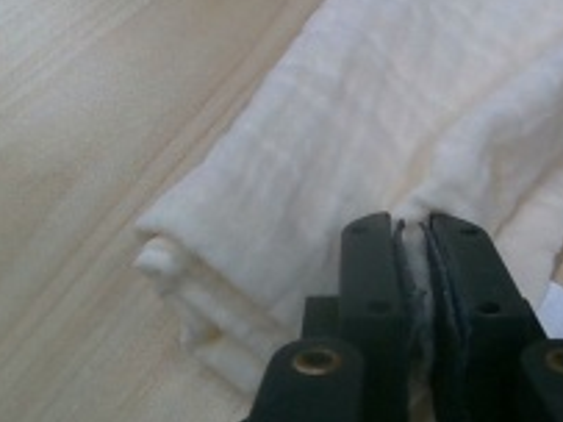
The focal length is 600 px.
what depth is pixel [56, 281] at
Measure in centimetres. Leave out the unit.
12.9
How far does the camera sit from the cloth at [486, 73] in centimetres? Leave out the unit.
12.8
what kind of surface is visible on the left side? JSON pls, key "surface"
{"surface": "light wood-grain surface"}
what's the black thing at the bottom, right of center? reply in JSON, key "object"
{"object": "robot gripper jaws"}
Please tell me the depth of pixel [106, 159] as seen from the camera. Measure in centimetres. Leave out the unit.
14.3
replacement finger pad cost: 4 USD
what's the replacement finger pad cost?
The replacement finger pad costs 4 USD.
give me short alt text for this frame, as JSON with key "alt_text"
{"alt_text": "Black gripper jaws at a folded cream cloth on a light wood-look surface"}
